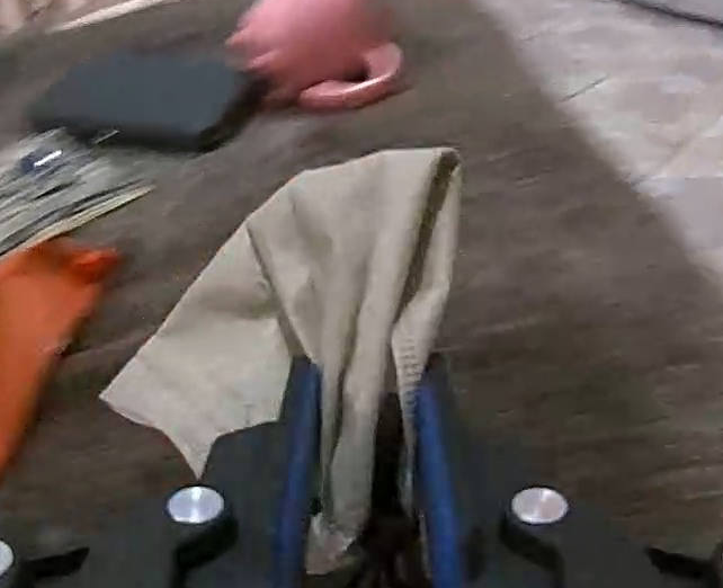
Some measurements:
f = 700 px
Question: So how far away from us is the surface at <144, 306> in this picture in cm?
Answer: 27.5

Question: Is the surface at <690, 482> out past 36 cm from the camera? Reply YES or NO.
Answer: NO.

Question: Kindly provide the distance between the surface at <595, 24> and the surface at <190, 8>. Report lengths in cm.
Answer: 161.5

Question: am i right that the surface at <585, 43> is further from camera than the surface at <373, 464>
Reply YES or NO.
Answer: YES.

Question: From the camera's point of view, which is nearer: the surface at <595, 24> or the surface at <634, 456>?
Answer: surface at <634, 456>

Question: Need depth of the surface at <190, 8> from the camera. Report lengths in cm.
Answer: 52.8

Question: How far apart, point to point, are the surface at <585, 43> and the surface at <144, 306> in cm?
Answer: 173.0

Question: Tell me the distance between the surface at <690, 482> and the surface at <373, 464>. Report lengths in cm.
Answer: 12.7

